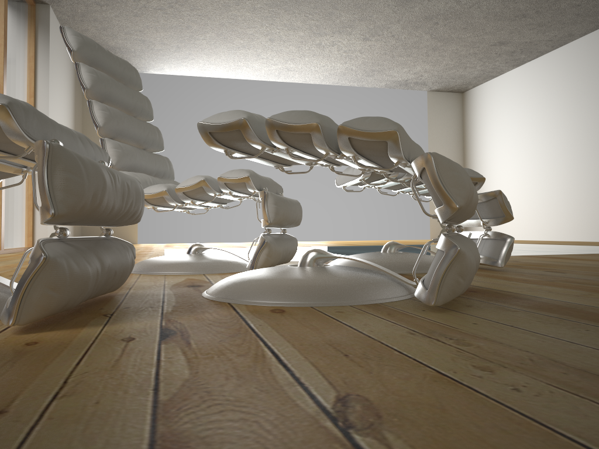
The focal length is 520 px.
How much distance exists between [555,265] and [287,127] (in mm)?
1640

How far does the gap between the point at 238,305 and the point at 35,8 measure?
5232mm

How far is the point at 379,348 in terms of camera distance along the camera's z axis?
68cm

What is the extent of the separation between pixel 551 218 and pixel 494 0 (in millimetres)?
2974

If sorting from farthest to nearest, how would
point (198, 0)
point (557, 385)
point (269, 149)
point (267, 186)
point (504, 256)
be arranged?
point (198, 0)
point (267, 186)
point (504, 256)
point (269, 149)
point (557, 385)

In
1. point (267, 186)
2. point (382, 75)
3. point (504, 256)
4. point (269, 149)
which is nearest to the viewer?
point (269, 149)

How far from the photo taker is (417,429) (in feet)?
1.31

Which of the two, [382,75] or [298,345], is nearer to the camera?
[298,345]

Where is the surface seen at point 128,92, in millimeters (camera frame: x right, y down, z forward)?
(-750, -512, 2272)

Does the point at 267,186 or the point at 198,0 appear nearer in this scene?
the point at 267,186

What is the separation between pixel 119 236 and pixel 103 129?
18.3ft

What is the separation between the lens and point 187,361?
622mm

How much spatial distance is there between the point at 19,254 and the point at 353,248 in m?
2.71

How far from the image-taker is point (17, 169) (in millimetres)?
1167

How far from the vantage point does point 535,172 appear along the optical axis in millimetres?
6993

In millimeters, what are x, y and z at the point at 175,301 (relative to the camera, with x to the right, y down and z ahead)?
(-275, 207, 1154)

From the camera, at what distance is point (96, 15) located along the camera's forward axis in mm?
5455

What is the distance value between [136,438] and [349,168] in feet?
6.13

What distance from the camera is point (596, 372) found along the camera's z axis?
56cm

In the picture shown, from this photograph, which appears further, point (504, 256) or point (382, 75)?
point (382, 75)

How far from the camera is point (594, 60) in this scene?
6028 mm

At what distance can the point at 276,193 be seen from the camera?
2263 millimetres

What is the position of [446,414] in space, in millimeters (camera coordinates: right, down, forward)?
(122, 171, 431)
